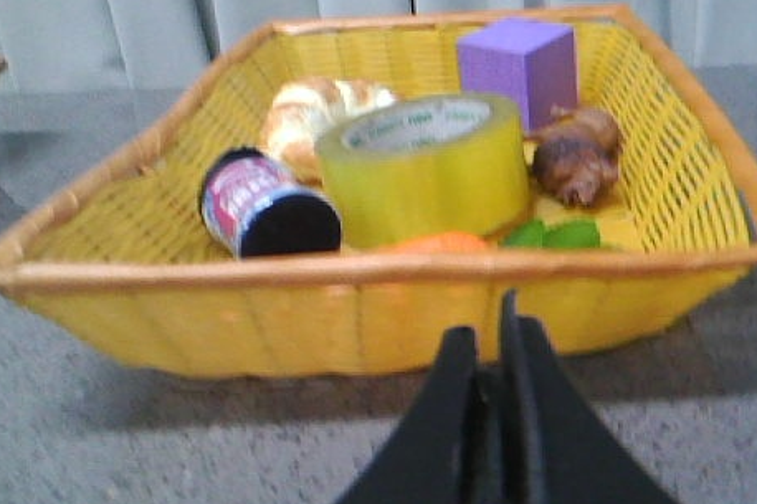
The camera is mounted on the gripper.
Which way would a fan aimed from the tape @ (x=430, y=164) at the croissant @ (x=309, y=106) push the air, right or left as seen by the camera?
left

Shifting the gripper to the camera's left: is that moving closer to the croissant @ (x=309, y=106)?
yes

